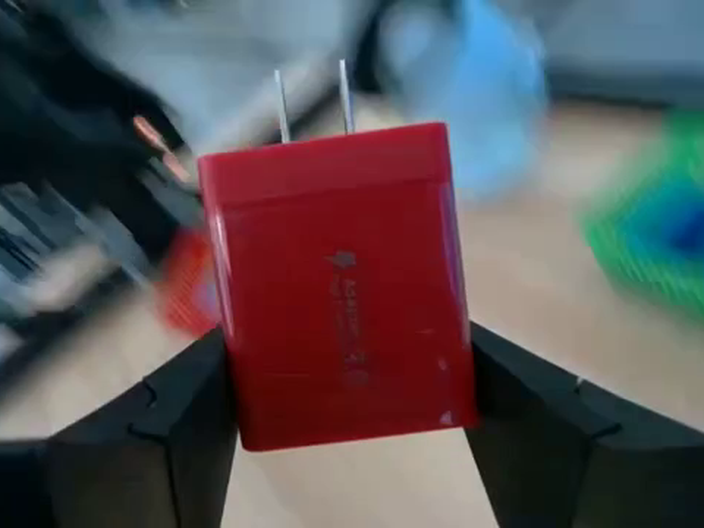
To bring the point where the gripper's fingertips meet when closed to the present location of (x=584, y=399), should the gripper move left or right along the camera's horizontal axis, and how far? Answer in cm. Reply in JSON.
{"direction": "right", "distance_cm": 3.3}

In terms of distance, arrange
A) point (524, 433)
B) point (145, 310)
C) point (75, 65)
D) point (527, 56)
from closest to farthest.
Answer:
1. point (524, 433)
2. point (75, 65)
3. point (527, 56)
4. point (145, 310)

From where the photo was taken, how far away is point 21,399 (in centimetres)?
49.1

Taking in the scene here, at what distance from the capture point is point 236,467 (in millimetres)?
348

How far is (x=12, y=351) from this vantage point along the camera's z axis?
52.7cm

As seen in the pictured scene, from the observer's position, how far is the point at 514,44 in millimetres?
380

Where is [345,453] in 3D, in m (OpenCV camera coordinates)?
(-0.005, 0.130, 0.327)

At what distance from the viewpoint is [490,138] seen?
0.46 meters

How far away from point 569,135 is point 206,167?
443 mm

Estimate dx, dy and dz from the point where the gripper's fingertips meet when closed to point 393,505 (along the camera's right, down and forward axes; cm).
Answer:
(2.5, 13.0, 18.5)

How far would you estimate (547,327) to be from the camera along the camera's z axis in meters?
0.34

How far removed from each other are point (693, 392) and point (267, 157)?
0.30m

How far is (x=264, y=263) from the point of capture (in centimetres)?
8.4

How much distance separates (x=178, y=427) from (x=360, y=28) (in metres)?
0.39

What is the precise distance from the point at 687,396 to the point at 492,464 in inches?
10.08

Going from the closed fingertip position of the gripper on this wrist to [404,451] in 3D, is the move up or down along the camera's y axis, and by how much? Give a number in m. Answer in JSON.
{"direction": "down", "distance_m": 0.104}

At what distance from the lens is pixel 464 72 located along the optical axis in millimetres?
351

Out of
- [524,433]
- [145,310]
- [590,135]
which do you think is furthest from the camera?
[145,310]

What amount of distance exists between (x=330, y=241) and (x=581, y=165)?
40.2cm

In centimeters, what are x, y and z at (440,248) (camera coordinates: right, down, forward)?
(1.5, -0.3, 8.6)

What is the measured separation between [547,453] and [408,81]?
0.36 meters

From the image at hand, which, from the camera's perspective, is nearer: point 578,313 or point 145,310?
point 578,313

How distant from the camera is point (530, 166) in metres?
0.45

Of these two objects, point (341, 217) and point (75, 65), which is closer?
point (341, 217)

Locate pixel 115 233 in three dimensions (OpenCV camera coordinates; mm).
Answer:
(-285, -36, 545)

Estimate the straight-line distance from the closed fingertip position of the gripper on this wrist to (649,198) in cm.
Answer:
30.6
